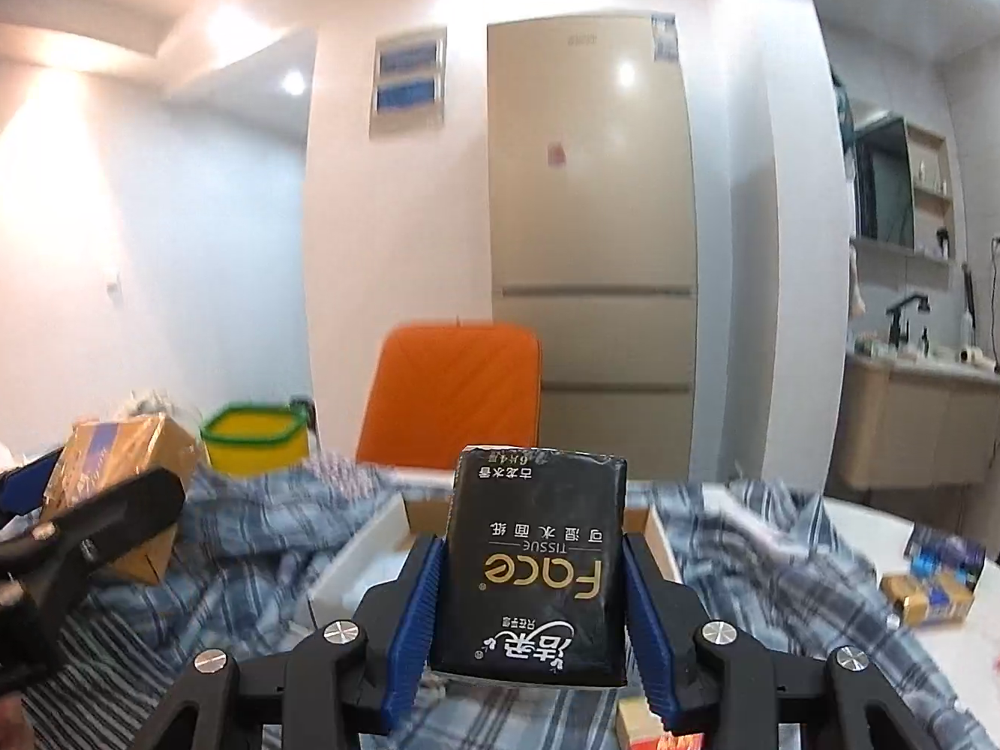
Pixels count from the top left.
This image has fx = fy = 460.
**Robot gripper fingers open to 2.1 cm: is the black tissue pack too wide to fit between them? True or false?**
True.

**Looking at the black tissue pack, would the shallow cardboard box at (403, 516) have to come closer to the camera or go farther from it to end up there?**
Closer.

